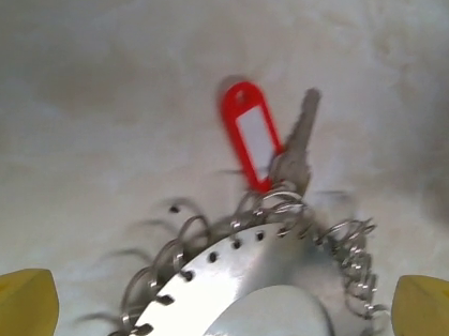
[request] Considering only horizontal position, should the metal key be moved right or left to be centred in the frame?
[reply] Left.
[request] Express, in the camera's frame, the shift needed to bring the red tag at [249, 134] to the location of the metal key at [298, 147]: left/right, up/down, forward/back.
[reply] 2.3cm right, 0.6cm down, 1.5cm forward.
